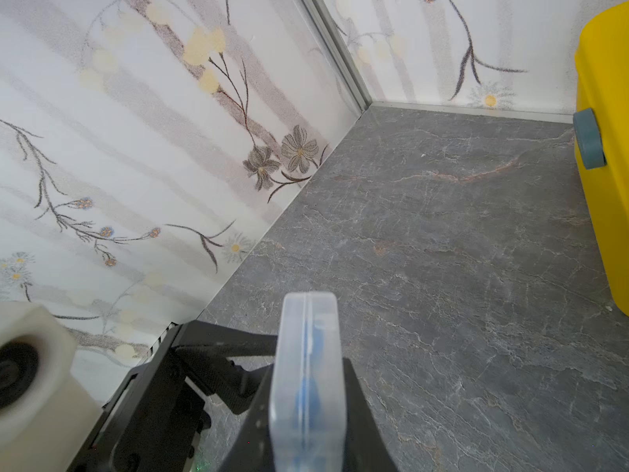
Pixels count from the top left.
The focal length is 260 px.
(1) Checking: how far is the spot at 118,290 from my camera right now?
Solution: Roughly 60.1 cm from the viewpoint.
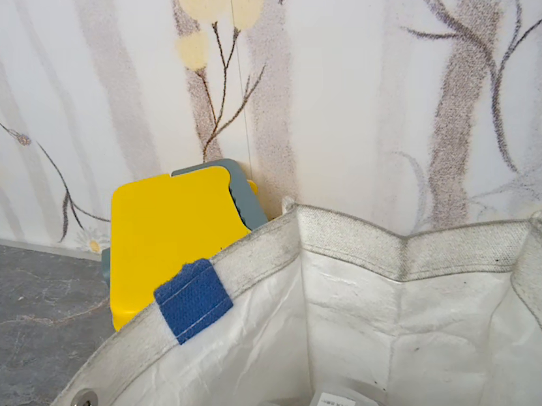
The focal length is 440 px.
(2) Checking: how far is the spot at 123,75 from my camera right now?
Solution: Roughly 52.7 cm from the viewpoint.
